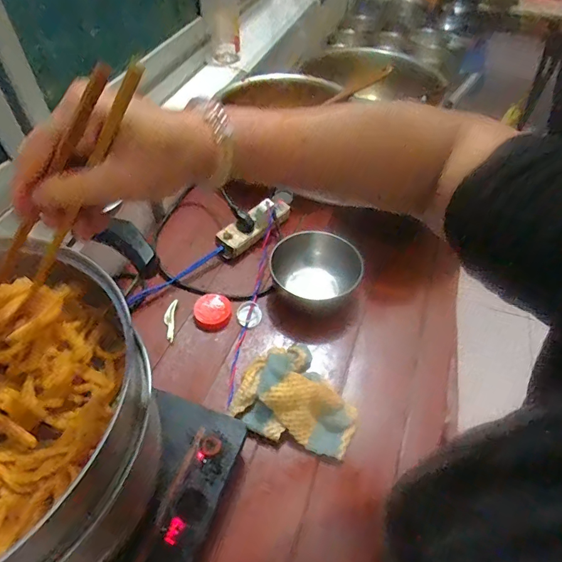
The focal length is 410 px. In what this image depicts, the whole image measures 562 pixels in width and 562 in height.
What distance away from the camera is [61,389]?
0.355 metres

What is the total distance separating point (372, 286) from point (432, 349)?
14.6 centimetres

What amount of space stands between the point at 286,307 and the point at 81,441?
1.515ft

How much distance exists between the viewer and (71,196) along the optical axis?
0.801ft

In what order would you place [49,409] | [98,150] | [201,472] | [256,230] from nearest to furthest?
[98,150]
[49,409]
[201,472]
[256,230]

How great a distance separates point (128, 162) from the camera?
23.6 centimetres

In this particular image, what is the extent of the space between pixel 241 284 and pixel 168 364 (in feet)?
0.620

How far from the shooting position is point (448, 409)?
64.8 centimetres

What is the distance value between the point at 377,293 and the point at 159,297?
15.16 inches

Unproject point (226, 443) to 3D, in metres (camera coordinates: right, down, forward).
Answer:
(-0.071, 0.210, 0.530)

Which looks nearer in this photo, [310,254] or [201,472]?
[201,472]

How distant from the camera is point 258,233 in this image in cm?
79.7

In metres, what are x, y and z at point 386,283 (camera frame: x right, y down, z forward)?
(0.187, 0.005, 0.727)

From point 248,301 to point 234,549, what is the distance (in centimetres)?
36.7

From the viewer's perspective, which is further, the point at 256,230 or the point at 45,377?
the point at 256,230

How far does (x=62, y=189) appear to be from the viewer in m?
0.240

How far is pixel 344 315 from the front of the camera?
2.354ft

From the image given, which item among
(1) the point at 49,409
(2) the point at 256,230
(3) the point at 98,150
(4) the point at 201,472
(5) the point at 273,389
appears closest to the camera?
(3) the point at 98,150

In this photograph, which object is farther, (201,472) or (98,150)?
(201,472)

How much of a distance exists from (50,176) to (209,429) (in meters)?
0.390

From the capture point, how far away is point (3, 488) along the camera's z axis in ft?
0.982

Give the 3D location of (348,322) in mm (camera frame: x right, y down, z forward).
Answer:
(117, 72, 713)

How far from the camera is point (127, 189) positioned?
0.246 metres
